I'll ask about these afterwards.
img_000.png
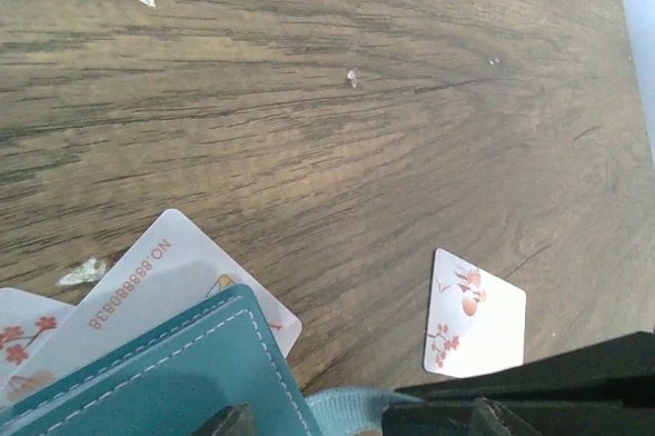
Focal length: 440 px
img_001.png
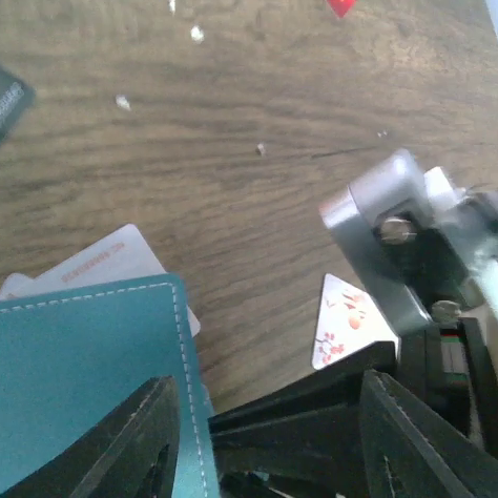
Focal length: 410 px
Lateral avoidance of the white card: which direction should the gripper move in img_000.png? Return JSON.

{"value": "left"}

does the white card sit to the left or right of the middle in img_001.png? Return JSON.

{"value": "right"}

